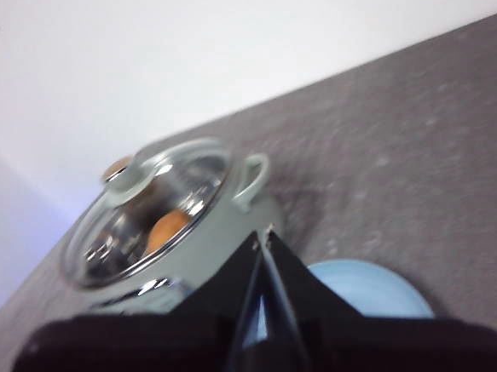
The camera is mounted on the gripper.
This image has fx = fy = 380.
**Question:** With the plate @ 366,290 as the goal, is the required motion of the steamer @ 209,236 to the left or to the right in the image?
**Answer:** right

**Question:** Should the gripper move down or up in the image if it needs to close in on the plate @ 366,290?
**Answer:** down

